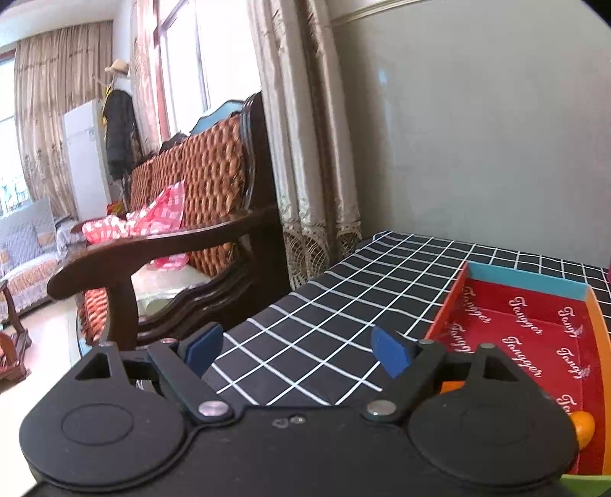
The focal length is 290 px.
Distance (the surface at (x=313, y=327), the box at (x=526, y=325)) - 0.253 metres
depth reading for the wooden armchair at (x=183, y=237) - 0.550 metres
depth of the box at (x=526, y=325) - 0.236 metres
